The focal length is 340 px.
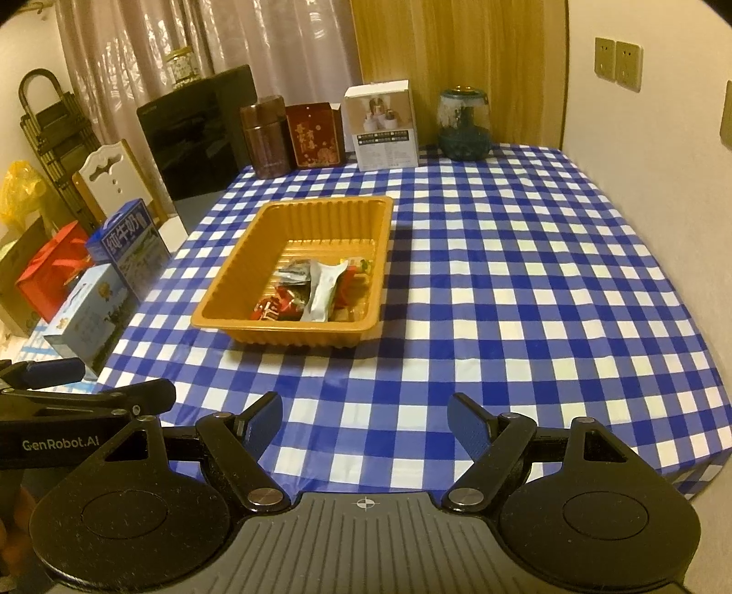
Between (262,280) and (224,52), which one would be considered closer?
(262,280)

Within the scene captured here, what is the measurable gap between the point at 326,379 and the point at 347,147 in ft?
2.207

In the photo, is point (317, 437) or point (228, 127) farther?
point (228, 127)

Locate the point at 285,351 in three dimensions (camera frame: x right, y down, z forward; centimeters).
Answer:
(-9.4, 4.1, 39.5)

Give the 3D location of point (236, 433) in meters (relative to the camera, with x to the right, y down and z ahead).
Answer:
(-0.036, 0.033, 0.089)

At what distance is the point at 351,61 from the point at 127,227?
3.964 ft

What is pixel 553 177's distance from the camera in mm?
620

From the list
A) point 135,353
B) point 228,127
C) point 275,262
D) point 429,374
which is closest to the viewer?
point 429,374

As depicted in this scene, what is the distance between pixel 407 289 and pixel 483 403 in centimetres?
18.5

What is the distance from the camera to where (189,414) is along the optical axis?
34.5 cm

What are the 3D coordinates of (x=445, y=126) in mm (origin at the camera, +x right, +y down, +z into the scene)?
(176, -416, 652)

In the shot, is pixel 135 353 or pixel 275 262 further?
pixel 275 262

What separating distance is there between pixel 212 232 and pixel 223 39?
1.373 m

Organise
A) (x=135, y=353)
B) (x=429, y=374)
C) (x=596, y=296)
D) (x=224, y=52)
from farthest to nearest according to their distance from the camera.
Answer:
(x=224, y=52)
(x=135, y=353)
(x=596, y=296)
(x=429, y=374)

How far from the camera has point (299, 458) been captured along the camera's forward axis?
30.2cm

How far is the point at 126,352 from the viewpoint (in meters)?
0.424

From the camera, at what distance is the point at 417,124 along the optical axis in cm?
74.9

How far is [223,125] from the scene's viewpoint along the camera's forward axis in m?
0.828

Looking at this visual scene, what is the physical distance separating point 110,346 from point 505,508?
3.411 ft

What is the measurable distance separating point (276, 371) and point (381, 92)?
56.7 centimetres

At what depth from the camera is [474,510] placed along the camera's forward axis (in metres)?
0.053

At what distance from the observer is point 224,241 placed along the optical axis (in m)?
0.590

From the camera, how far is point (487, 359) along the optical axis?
0.351 metres
